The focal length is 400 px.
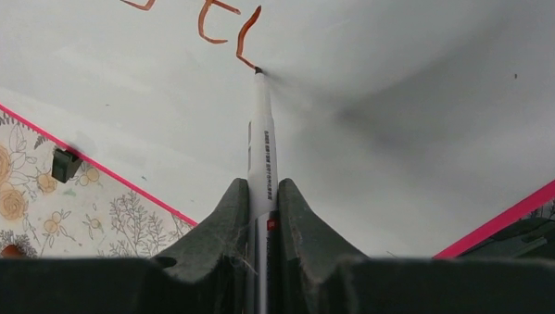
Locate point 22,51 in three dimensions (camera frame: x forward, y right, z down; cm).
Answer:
(25.5, -16.8, -7.0)

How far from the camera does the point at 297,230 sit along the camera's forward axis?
0.313 feet

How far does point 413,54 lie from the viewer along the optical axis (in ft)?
0.474

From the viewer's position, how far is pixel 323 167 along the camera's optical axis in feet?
0.677

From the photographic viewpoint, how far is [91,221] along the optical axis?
349 millimetres

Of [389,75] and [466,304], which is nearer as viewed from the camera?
[466,304]

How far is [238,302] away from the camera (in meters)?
0.087

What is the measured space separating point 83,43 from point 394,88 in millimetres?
174

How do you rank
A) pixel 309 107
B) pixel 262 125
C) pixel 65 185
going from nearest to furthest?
pixel 262 125 < pixel 309 107 < pixel 65 185

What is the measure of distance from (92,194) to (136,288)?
0.349 metres

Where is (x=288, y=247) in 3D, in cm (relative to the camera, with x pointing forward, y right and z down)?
(8.7, 0.2, 1.9)

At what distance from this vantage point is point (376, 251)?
235 mm

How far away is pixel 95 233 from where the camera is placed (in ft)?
1.144

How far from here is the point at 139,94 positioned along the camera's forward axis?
234mm

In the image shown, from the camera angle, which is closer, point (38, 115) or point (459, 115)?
point (459, 115)

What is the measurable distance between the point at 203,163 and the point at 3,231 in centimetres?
23.3

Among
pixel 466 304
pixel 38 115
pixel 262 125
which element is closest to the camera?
pixel 466 304

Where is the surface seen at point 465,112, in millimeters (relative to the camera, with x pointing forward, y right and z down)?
(152, 71, -17)

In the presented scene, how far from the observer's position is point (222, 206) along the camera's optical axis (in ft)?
0.374

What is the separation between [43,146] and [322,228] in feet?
1.110

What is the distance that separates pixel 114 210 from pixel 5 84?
5.21 inches

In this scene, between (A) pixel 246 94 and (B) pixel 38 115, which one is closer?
(A) pixel 246 94

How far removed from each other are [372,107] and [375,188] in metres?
0.049
